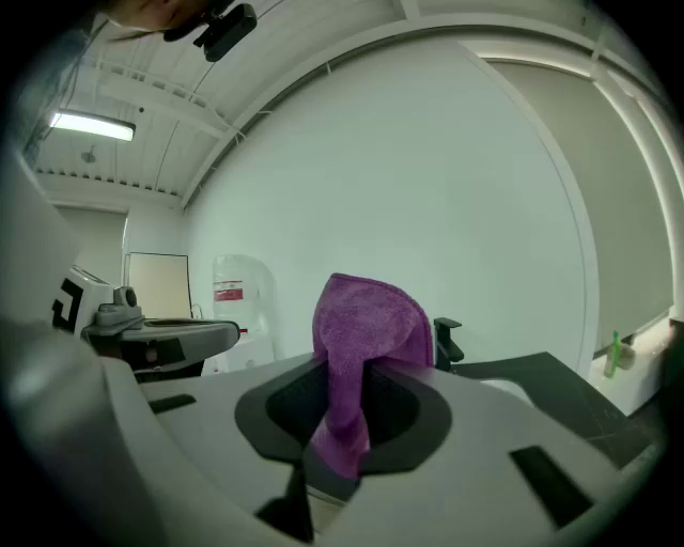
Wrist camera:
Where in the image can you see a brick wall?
No brick wall visible.
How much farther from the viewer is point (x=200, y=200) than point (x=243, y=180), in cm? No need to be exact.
67
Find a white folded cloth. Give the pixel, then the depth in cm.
White folded cloth not found.
